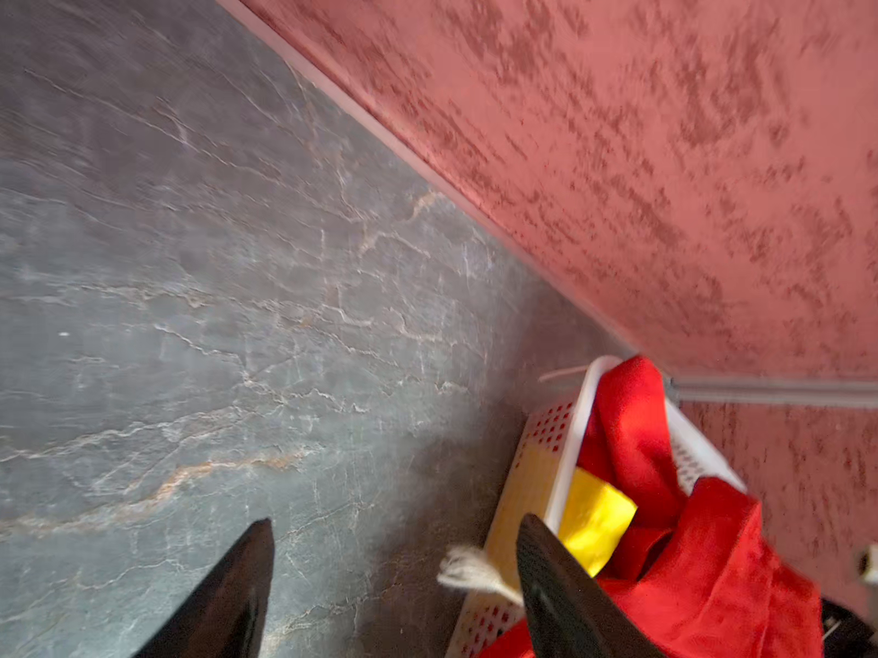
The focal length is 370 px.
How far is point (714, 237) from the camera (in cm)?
36.0
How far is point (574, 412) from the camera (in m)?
0.324
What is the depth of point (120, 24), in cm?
20.8
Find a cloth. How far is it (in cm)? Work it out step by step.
Location: (598, 510)
Edge pixels: (565, 510), (620, 541)
Apparent span = √((620 - 565)² + (541 - 510)²) = 63 px
Physical span ≈ 4.9 cm
Distance = focal length × physical span / apparent span = 370 × 4.9 / 63 = 28.8 cm
